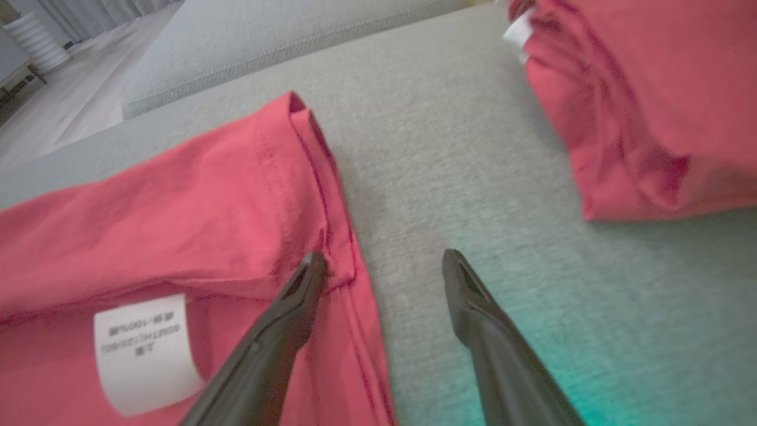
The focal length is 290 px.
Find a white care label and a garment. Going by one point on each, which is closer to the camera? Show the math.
White care label: pixel (151, 377), depth ≈ 8.3 cm
Garment: pixel (201, 225), depth ≈ 10.8 cm
Comparison: 8.3 < 10.8
Answer: white care label
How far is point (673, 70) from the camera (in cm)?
8.2
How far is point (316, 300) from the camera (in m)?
0.091
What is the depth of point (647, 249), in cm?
9.3
